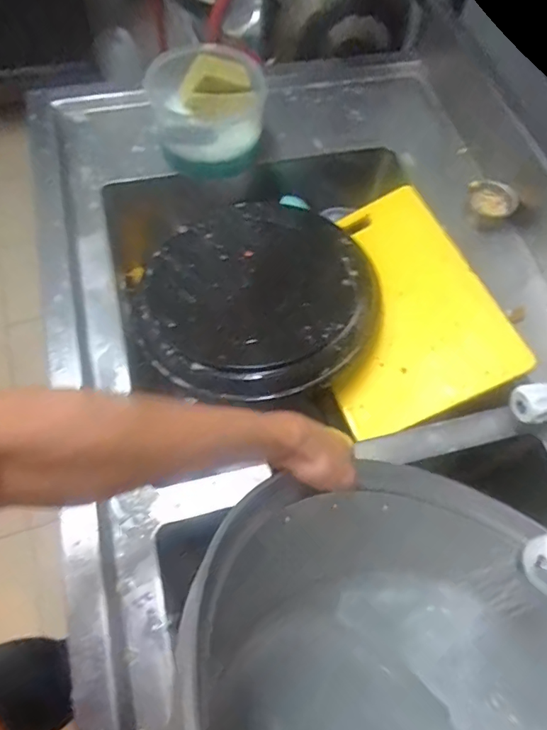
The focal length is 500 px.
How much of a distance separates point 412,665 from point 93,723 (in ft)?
1.053

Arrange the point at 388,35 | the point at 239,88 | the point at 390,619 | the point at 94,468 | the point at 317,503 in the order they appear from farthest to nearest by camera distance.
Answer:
the point at 388,35 > the point at 239,88 > the point at 390,619 > the point at 317,503 > the point at 94,468

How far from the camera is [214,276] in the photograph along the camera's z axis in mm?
687

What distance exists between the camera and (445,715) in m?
0.508

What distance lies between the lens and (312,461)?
41.8 cm

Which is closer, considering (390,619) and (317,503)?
(317,503)

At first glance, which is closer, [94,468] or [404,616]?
[94,468]

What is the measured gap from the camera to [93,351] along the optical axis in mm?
642

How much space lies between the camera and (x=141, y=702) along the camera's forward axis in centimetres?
48.9

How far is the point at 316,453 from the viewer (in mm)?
419

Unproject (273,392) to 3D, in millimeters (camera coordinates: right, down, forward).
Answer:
(0, 34, 617)

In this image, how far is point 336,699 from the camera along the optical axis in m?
0.513

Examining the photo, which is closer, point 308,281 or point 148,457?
point 148,457

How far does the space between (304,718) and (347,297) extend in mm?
467

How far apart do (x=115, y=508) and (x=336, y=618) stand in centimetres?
26.6

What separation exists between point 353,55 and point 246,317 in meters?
0.632

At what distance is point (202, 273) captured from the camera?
69.2 centimetres

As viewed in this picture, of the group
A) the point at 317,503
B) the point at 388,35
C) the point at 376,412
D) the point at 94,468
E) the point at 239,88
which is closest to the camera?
the point at 94,468

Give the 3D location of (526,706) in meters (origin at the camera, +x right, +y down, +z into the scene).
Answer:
(0.251, 0.338, 0.497)

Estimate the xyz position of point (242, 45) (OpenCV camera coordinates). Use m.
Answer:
(-0.063, -0.656, 1.030)

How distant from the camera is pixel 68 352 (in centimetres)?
64.9

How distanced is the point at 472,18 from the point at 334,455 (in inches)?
35.14

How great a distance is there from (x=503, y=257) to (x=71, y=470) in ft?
2.348
